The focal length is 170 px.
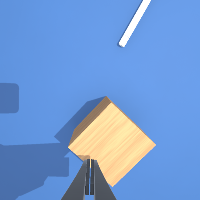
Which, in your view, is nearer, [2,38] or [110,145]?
[110,145]

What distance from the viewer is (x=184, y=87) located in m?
0.210

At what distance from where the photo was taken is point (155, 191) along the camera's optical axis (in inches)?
8.87

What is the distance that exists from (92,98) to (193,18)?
0.482 ft

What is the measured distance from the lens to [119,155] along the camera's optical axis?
15.7 cm

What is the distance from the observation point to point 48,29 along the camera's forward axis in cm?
19.4

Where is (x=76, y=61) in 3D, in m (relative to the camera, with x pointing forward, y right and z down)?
(0.200, -0.027, -0.045)

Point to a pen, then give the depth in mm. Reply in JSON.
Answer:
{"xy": [135, 20], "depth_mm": 190}

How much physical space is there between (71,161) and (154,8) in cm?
20.6

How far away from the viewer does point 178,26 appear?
0.200 meters

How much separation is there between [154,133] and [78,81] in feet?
0.369

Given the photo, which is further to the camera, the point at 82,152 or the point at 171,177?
the point at 171,177

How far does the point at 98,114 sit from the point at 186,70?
12.4 cm

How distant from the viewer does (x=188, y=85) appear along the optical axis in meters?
0.209

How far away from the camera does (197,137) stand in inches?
8.59

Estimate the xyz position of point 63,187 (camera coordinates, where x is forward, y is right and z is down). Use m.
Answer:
(0.219, -0.047, 0.112)

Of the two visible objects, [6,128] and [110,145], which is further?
[6,128]

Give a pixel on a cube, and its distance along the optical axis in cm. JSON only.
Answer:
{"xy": [110, 141], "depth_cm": 15.5}

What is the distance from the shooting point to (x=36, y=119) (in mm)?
207
